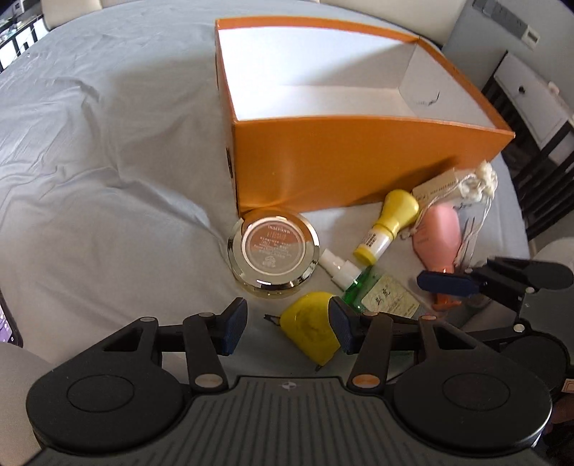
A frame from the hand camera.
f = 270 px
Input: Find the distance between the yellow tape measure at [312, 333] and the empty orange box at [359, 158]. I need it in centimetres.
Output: 14
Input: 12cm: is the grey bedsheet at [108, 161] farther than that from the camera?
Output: yes
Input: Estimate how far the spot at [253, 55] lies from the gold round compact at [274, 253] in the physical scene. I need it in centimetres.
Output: 25
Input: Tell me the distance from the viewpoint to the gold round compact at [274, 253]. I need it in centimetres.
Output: 21
